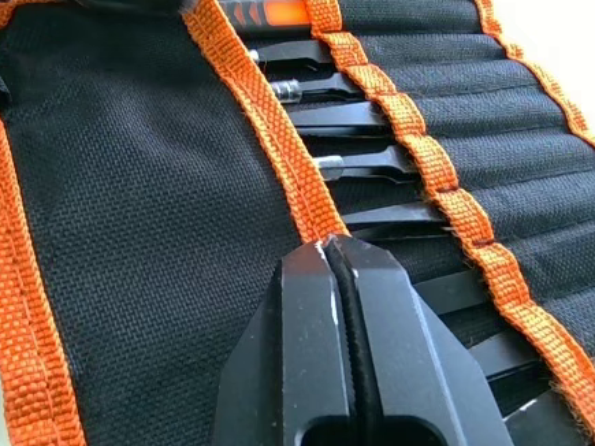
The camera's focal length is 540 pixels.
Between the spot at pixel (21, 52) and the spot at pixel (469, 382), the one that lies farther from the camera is the spot at pixel (21, 52).
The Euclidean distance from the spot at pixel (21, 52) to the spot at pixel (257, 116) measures 57mm.
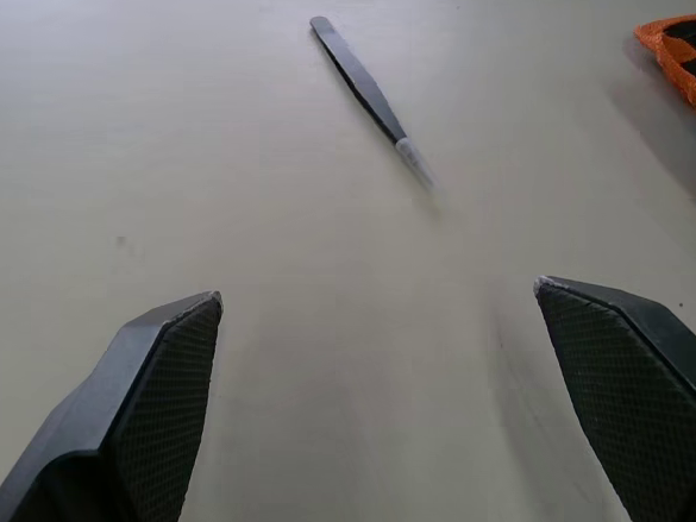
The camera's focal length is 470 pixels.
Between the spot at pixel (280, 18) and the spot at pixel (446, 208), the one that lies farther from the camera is the spot at pixel (280, 18).
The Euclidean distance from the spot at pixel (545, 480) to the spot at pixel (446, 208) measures 79mm.
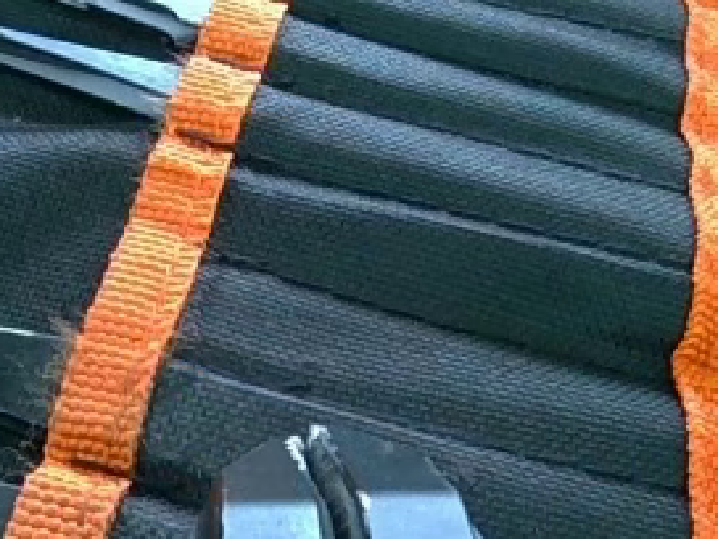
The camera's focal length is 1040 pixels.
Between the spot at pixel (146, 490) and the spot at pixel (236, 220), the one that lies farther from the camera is the spot at pixel (236, 220).
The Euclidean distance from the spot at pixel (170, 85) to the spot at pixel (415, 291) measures 40mm.
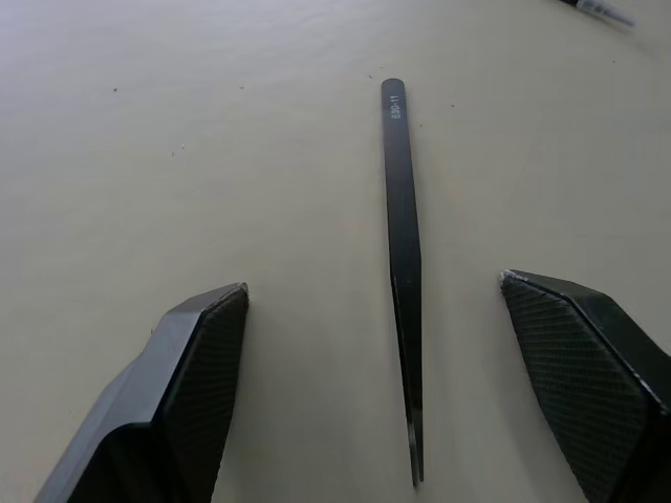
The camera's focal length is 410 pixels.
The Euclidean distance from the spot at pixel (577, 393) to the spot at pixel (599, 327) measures 14mm.
